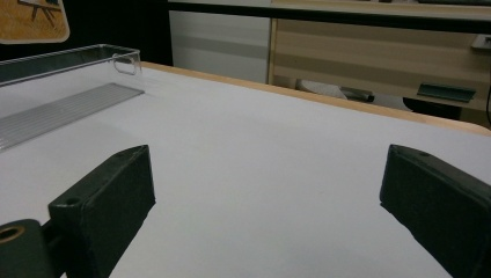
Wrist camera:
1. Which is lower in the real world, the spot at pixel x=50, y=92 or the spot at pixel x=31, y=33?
spot at pixel x=50, y=92
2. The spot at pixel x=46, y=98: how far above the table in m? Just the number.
0.018
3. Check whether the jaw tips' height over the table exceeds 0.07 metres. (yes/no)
Yes
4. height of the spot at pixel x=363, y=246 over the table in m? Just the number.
0.000
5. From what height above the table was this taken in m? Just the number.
0.170
